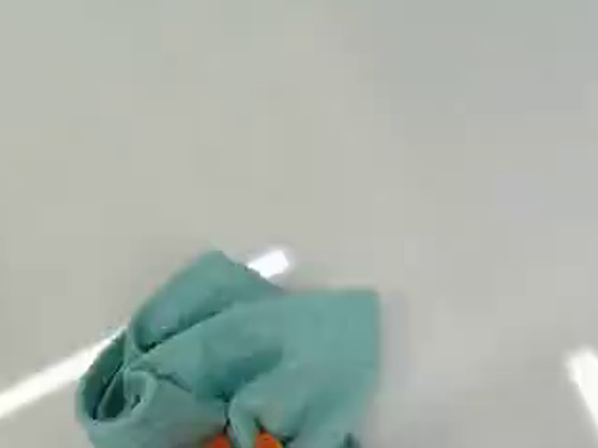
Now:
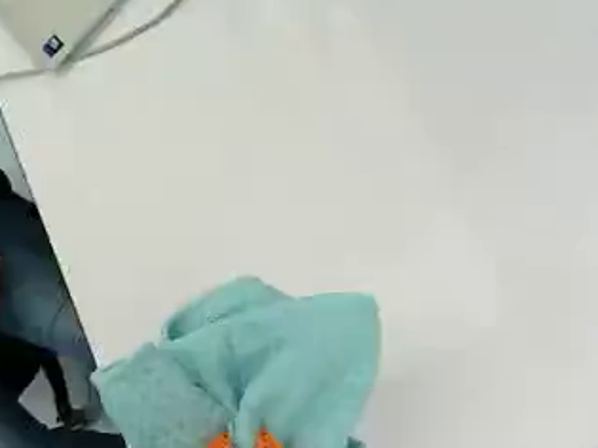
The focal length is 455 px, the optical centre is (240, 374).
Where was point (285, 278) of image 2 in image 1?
hidden
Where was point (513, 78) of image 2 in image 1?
[525, 4]
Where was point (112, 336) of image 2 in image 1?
out of view
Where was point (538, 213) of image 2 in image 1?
[558, 249]
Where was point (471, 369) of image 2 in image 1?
out of view
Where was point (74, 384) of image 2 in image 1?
out of view
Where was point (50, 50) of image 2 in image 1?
out of view
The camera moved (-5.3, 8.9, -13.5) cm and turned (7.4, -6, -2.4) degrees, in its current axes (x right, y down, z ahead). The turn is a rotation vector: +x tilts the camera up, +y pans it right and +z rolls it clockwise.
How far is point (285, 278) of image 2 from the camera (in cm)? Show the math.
Same point in image 1: hidden, so can't triangulate
Depth by eye ≈ 36.3 cm
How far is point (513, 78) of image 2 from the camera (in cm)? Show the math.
Same point in image 1: (525, 4)
Lens distortion: too large to triangulate
Depth by eye ≈ 32.7 cm
